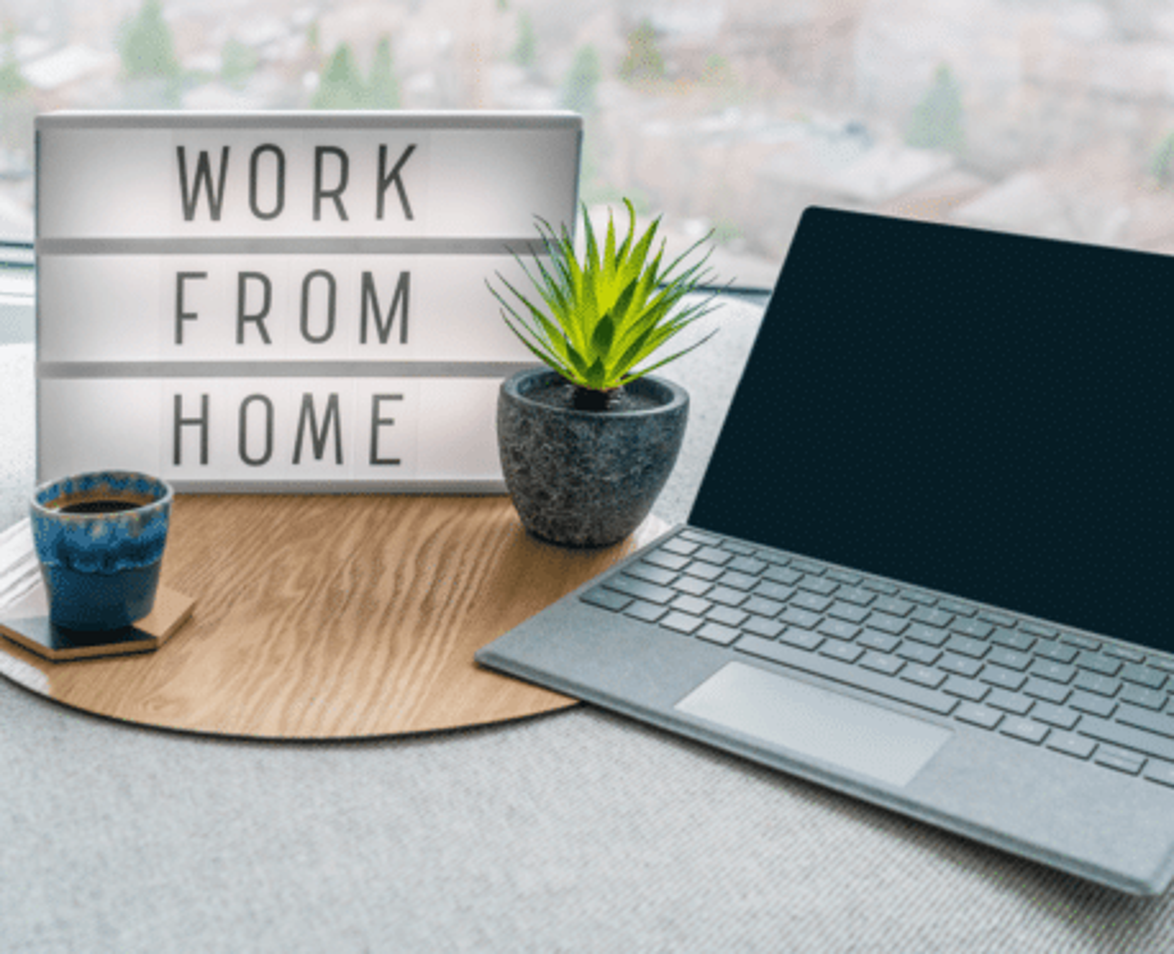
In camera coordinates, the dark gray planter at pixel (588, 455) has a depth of 911 millimetres.
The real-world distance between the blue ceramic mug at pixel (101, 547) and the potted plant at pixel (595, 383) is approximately 256 millimetres.
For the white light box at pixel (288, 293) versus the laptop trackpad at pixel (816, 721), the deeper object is the white light box.
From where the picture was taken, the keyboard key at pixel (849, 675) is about 807 millimetres away.
